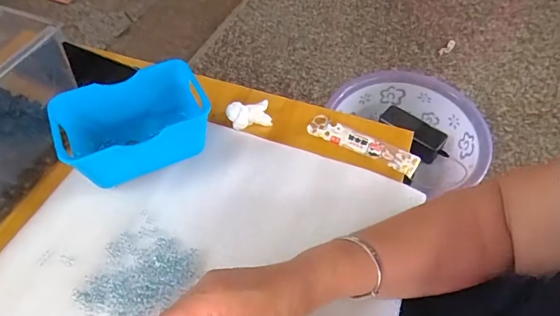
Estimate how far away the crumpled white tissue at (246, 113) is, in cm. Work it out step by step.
Opposite edges: (225, 112), (268, 106)
Actual size ≈ 5.3 cm
Apparent size = √((268 − 225)² + (112 − 106)²) = 43 px
Focal length ≈ 410 px
Distance from the camera = focal length × actual size ÷ apparent size = 410 × 5.3 ÷ 43 = 50.5 cm
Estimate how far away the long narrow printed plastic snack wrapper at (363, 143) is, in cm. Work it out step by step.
Opposite edges: (310, 121), (416, 169)
Actual size ≈ 13.6 cm
Apparent size = √((416 − 310)² + (169 − 121)²) = 116 px
Distance from the camera = focal length × actual size ÷ apparent size = 410 × 13.6 ÷ 116 = 48.1 cm
